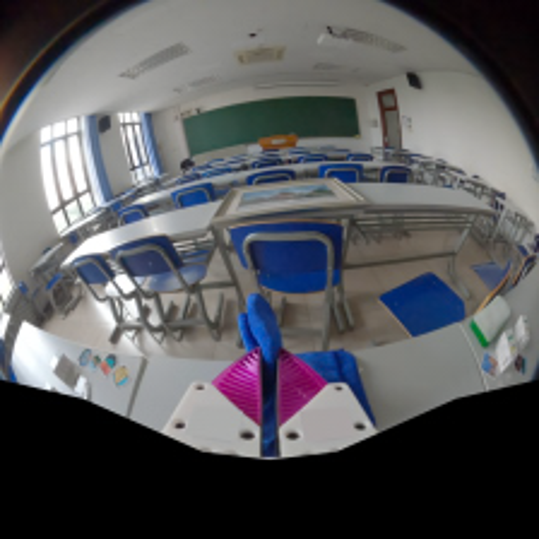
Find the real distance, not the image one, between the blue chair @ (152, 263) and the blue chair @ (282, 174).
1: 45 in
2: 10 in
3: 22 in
1: 45 in
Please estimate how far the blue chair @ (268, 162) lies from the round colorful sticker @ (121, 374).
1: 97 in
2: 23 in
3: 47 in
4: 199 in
1: 97 in
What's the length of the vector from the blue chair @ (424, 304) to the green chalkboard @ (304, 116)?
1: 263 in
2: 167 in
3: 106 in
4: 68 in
1: 263 in
